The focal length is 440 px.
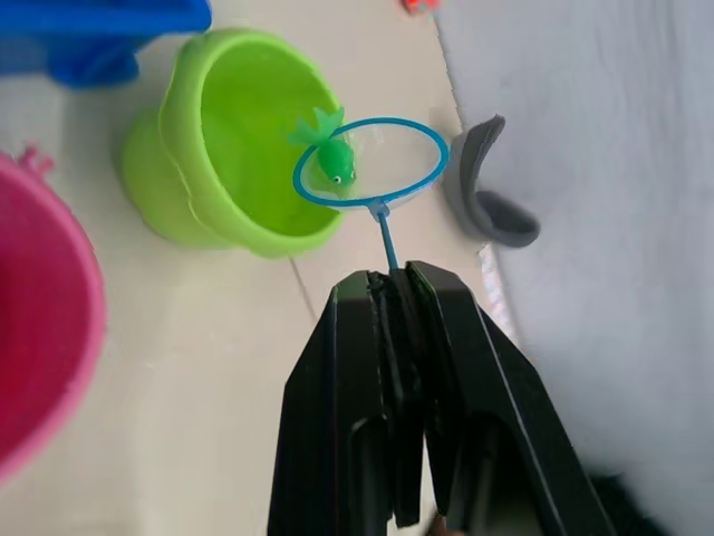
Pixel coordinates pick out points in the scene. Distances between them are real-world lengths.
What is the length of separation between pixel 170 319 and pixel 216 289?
4.1 centimetres

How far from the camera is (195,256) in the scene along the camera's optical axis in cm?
29.5

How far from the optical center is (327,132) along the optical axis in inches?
8.56

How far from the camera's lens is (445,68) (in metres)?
0.631

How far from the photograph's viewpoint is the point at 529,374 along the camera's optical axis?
62mm

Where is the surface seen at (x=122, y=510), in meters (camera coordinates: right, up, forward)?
(-0.134, -0.141, 0.248)

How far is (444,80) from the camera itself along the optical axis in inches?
24.58

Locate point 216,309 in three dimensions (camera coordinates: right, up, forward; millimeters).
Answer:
(-98, -31, 309)

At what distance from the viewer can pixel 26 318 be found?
0.181 m

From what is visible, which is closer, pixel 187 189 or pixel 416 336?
pixel 416 336

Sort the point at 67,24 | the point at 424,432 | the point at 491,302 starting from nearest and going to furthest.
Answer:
the point at 424,432
the point at 67,24
the point at 491,302

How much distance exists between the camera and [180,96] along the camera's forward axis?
0.197m

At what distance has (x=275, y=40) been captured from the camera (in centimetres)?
22.5

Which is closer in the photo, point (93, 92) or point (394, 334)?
point (394, 334)

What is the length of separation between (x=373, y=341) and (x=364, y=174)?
148 millimetres

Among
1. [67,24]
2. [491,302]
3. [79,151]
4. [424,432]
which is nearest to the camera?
[424,432]

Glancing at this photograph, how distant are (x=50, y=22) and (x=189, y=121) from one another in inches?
2.27

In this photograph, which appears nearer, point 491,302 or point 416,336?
point 416,336

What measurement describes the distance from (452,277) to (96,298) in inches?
5.84

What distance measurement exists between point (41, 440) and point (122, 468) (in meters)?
0.130

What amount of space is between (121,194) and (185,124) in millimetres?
89

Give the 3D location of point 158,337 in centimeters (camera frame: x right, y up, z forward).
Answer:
(-12.4, -4.5, 27.2)

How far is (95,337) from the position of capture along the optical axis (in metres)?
0.164
